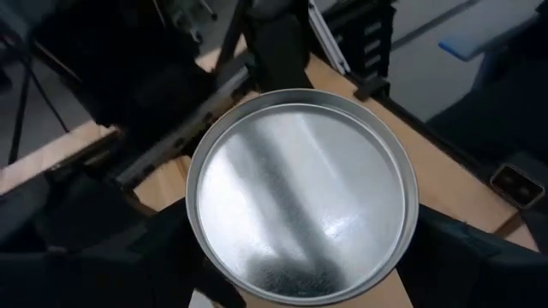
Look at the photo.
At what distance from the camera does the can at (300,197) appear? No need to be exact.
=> approx. 8 cm
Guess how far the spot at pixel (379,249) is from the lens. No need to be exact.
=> approx. 8 cm
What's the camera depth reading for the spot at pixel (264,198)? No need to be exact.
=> approx. 8 cm
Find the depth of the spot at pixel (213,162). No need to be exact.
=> approx. 9 cm
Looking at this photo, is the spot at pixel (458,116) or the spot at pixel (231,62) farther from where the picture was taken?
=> the spot at pixel (458,116)
